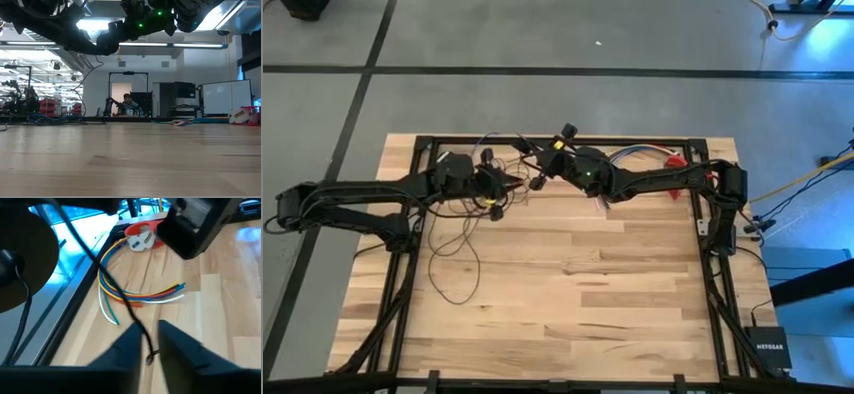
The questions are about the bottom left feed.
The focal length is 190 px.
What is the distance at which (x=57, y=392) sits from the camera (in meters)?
0.035

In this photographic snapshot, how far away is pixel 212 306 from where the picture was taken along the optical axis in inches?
14.14

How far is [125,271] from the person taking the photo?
523 millimetres

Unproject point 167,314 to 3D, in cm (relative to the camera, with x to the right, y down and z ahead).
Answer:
(7.1, 3.6, 37.3)

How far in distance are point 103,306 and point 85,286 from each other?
99mm

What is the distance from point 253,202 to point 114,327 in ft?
1.741

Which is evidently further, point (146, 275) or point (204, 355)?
point (146, 275)

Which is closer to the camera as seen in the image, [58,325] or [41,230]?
[41,230]

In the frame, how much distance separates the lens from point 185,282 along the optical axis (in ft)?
1.399

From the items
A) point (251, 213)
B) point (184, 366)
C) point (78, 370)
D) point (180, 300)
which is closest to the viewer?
point (78, 370)

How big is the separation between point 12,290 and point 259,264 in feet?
1.484

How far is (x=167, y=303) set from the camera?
396 millimetres

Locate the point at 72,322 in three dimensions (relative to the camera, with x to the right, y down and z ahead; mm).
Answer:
(-129, 59, 430)

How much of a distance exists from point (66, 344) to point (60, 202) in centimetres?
32.8

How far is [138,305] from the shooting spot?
0.412 m

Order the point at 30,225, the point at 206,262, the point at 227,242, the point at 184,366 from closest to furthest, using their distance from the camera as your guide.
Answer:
the point at 184,366, the point at 30,225, the point at 206,262, the point at 227,242

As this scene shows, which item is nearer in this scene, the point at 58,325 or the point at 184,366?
the point at 184,366

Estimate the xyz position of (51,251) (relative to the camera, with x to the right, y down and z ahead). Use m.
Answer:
(-0.045, -0.025, 0.109)

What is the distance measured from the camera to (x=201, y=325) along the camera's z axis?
336 mm

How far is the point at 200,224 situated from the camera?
0.098 meters

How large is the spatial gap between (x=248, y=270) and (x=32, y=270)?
1.376 feet

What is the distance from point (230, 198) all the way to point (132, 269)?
434 mm

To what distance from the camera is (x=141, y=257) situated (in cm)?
55.0
